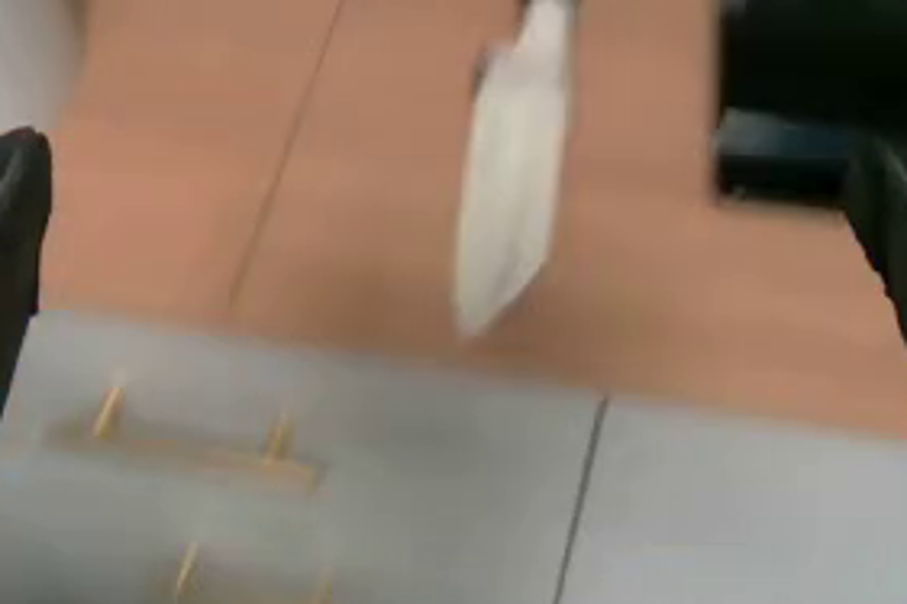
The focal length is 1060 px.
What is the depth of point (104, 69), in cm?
55.7
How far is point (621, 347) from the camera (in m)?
0.452
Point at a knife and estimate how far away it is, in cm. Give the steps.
Pixel: (524, 69)
Opposite edges: (472, 114), (564, 125)
Size in pixels = √((564 - 472)² + (125 - 114)²) = 93 px
Real size ≈ 4.5 cm
Depth = focal length · real size / size in pixels = 1060 · 4.5 / 93 = 51.3 cm
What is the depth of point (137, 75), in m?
0.554
